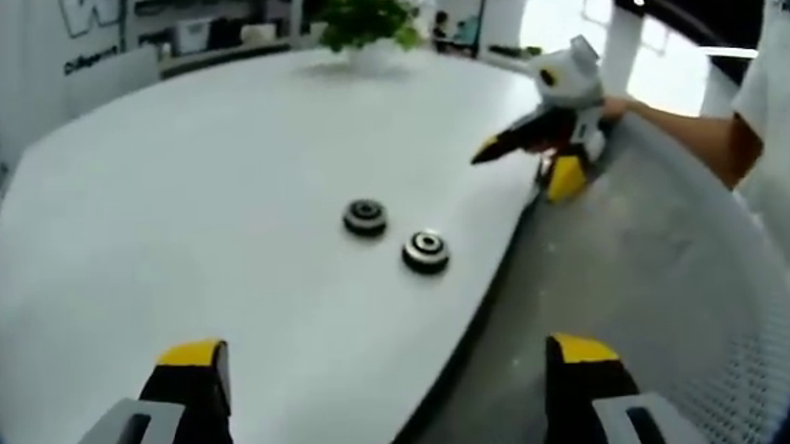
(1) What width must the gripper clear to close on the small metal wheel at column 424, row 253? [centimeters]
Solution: About 3.9 centimeters
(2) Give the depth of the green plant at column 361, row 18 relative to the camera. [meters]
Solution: About 0.724 meters
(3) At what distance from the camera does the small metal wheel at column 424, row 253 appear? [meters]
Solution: About 0.250 meters
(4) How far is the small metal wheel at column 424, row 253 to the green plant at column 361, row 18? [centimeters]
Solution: About 76.8 centimeters
